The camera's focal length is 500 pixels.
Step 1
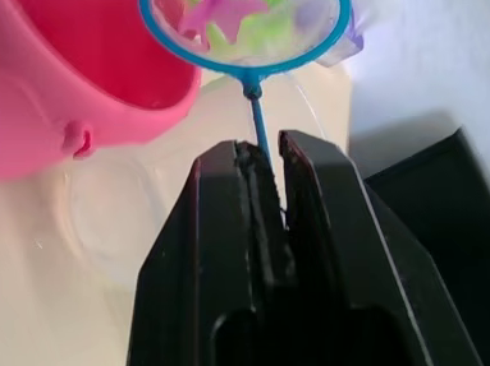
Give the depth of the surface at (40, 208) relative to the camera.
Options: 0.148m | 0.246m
0.246m
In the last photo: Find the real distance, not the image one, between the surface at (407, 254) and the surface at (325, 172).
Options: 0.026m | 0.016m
0.016m
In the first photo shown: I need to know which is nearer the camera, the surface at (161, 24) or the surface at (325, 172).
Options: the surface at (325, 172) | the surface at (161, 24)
the surface at (325, 172)
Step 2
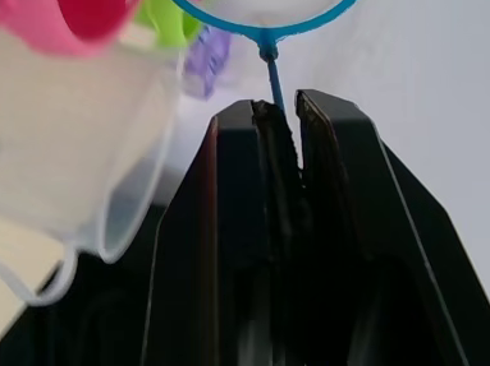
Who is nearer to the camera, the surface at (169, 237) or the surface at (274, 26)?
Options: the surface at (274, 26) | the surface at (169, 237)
the surface at (169, 237)
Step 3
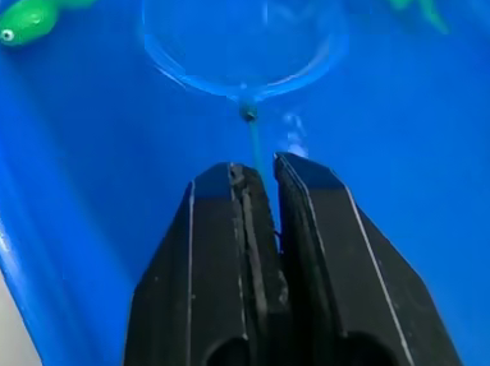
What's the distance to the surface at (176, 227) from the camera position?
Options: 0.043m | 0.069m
0.069m
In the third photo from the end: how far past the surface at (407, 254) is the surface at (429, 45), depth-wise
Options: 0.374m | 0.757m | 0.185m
0.757m
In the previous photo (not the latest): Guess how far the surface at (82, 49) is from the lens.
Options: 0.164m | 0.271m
0.164m
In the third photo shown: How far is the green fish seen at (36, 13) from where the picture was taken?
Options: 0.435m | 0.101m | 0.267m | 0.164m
0.164m
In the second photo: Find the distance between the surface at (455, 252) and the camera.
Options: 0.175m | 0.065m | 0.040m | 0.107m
0.065m
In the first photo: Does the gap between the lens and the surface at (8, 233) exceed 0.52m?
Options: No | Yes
No
